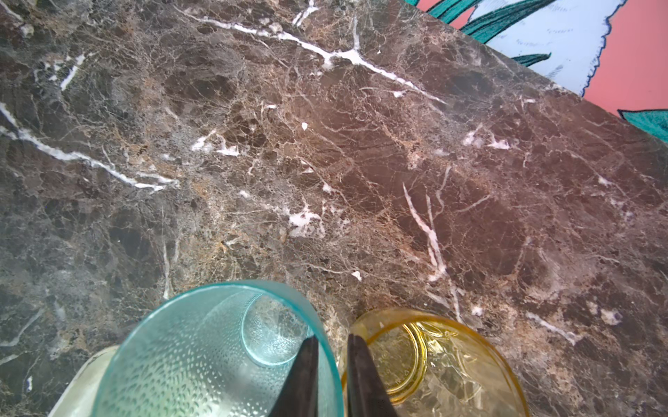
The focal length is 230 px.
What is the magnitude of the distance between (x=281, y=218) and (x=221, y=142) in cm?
8.9

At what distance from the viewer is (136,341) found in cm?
8.3

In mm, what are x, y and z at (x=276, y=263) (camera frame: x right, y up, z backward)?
(-46, -38, -198)

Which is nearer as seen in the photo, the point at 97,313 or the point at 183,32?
the point at 97,313

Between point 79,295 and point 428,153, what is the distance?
12.56 inches

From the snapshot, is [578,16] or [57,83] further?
[57,83]

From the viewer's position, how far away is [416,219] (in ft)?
0.675

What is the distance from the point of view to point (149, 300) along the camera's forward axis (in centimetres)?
19.2

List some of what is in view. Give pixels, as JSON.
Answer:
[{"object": "short amber glass", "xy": [433, 360]}, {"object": "frosted teal glass", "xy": [202, 357]}]

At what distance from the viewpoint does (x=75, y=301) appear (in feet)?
0.627

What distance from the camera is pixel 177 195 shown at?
0.208 metres

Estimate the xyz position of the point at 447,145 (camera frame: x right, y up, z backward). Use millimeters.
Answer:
(109, 61, -218)

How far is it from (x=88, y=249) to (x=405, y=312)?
0.269m

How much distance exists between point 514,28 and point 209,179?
1.054ft

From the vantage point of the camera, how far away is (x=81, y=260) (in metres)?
0.197

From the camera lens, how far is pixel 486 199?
0.209 meters

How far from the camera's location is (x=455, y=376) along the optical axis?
183 millimetres

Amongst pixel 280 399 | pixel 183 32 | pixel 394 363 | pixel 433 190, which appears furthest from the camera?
pixel 183 32
